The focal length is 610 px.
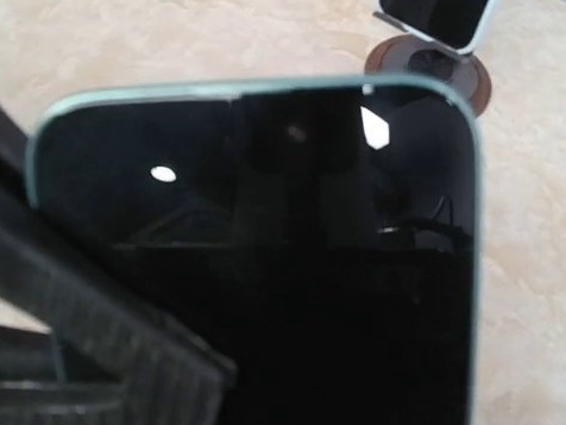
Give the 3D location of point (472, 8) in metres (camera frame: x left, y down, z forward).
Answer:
(-0.113, -0.121, 0.341)

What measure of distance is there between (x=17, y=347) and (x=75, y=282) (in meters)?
0.04

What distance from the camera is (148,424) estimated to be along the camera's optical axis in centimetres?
9.1

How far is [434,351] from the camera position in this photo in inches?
3.87

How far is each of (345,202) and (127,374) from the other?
1.64 inches

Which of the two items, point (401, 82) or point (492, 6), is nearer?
point (401, 82)

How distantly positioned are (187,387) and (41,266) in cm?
2.9

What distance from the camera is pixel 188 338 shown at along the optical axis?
93mm

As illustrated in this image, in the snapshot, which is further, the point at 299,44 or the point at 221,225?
the point at 299,44

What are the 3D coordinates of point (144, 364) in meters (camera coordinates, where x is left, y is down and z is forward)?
(0.021, 0.023, 0.089)

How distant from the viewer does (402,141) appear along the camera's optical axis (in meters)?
0.09

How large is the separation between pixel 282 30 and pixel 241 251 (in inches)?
15.64

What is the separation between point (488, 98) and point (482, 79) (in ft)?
0.06

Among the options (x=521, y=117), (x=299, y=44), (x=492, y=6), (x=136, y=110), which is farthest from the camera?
(x=299, y=44)

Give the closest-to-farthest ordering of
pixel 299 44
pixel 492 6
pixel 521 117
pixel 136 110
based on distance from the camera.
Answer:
1. pixel 136 110
2. pixel 492 6
3. pixel 521 117
4. pixel 299 44

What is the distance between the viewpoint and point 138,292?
0.306 feet

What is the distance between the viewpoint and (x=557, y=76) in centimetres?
44.1

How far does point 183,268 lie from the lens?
0.305ft

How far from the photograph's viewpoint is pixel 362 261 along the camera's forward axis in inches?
3.61

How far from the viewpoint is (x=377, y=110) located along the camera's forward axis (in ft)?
0.28

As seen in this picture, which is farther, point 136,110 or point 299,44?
point 299,44

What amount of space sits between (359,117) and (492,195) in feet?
1.02

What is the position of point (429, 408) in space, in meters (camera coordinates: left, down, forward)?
(-0.026, 0.035, 0.104)
